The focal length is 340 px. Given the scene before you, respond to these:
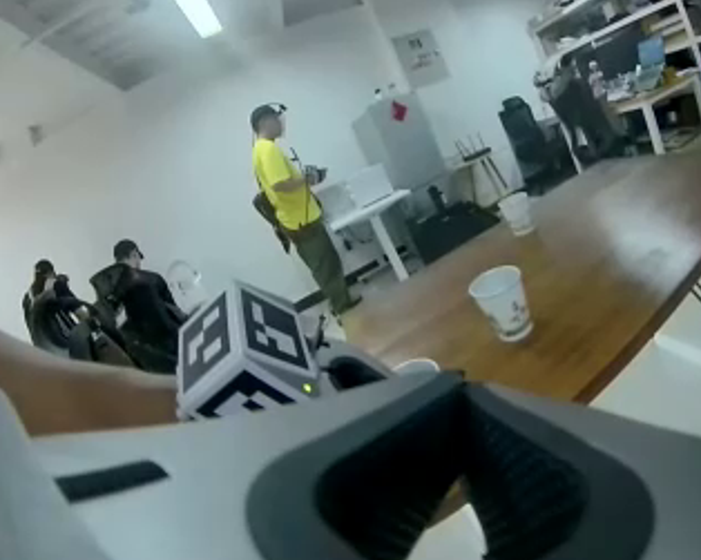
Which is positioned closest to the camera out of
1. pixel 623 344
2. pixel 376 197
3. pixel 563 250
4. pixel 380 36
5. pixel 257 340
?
pixel 257 340

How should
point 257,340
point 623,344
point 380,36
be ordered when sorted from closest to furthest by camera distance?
1. point 257,340
2. point 623,344
3. point 380,36

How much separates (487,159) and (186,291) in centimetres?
315.3

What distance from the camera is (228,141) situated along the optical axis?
3.16 metres

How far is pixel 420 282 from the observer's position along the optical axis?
0.82m

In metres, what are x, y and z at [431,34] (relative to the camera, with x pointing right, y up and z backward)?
(0.721, 2.559, -2.869)

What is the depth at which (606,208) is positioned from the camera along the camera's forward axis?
59.3 centimetres

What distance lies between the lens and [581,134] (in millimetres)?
2019

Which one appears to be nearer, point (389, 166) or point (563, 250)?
point (563, 250)

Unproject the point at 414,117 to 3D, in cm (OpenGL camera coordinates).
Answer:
(50.6, 142.2, -270.1)

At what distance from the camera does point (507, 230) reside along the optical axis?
2.654 ft

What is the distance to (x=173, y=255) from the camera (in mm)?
3371

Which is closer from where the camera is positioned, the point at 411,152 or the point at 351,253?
the point at 411,152

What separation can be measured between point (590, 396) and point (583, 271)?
254mm

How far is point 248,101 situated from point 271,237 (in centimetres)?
133.9

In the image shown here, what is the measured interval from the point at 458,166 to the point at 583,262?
103.97 inches

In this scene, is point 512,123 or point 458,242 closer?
point 458,242

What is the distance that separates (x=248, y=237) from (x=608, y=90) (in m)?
3.79

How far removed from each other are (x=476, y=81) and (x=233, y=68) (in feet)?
8.41

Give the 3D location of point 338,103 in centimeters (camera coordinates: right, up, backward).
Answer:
(-19.6, 171.6, -311.4)

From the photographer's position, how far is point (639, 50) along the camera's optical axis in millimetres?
1640

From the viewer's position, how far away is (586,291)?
0.43m

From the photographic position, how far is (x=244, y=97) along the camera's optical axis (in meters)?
3.06
